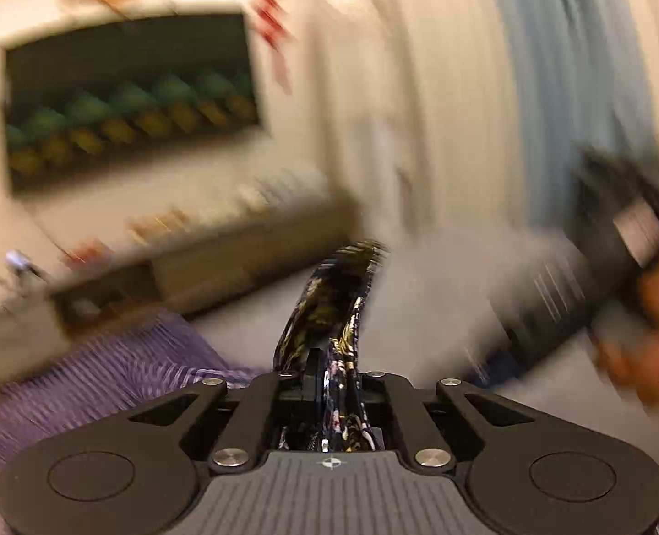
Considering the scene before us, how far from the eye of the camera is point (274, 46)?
182.8cm

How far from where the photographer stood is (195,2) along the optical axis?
143.5 centimetres

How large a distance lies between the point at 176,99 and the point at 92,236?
0.80 metres

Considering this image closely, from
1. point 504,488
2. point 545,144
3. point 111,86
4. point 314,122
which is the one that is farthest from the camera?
point 314,122

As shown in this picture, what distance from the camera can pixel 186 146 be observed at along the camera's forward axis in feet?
5.11

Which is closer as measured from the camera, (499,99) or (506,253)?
(506,253)

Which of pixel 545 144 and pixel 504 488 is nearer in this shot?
pixel 504 488

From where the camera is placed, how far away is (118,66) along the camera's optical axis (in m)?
1.23

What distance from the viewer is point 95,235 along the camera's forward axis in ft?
4.66

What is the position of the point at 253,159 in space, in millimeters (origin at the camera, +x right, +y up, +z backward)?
(-439, 627, -1892)

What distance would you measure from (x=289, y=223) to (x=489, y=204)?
114.9 centimetres

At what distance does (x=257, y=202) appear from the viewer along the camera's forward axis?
6.398 ft

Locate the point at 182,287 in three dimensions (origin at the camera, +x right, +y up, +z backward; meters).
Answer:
(-0.640, -0.083, -1.402)

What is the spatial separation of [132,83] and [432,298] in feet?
5.46

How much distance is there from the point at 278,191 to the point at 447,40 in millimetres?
1385

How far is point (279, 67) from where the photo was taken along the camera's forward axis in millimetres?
1881

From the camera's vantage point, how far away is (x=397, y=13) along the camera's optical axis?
1721 millimetres
